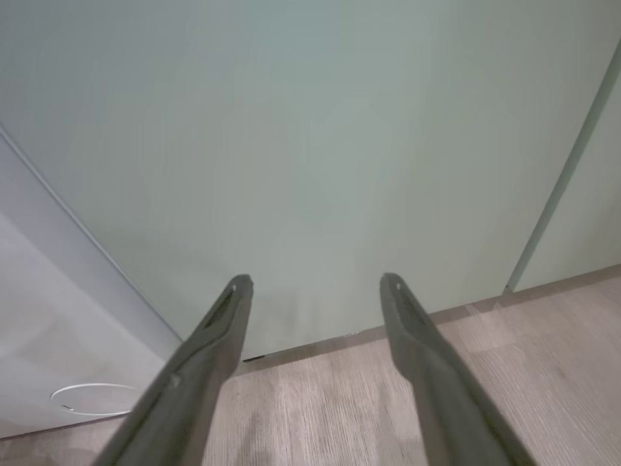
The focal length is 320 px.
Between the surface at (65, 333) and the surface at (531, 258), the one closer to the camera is the surface at (65, 333).
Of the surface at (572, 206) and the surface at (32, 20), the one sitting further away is the surface at (572, 206).
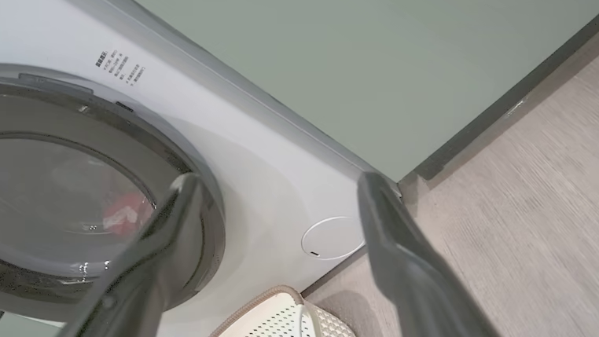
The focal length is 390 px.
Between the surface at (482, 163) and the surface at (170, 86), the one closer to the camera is the surface at (170, 86).
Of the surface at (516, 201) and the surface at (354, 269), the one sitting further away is the surface at (354, 269).
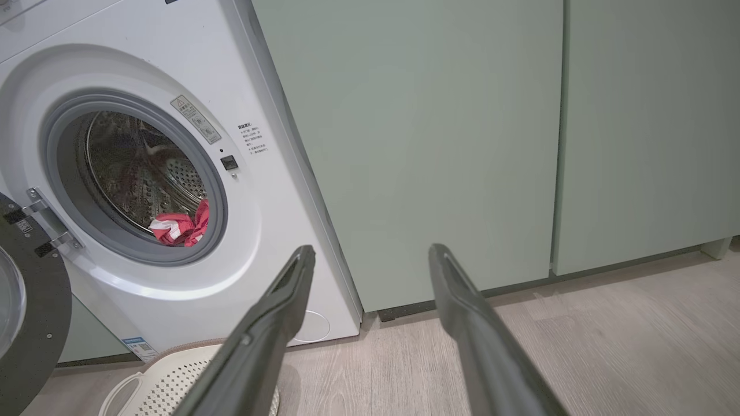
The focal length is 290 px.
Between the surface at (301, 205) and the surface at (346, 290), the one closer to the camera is the surface at (301, 205).
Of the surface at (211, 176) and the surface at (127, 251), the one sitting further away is the surface at (127, 251).
